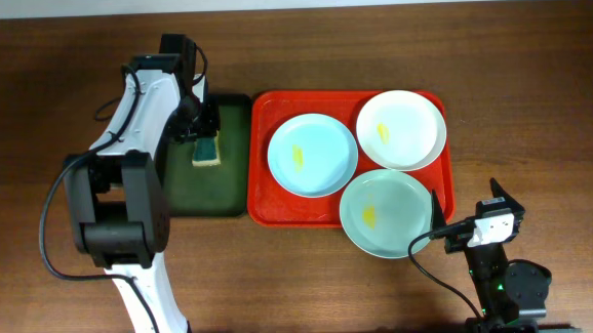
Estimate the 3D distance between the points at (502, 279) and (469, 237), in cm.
9.9
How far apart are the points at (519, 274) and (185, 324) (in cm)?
47.1
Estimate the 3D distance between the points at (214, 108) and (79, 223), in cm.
37.4
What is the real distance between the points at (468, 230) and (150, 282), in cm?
45.4
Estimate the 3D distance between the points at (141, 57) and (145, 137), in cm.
18.0
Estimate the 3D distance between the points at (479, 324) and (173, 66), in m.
0.562
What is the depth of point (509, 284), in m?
0.598
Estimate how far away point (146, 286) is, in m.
0.577
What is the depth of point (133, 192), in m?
0.508
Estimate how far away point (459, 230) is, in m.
0.704
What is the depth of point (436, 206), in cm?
73.8
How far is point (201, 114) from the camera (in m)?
0.820
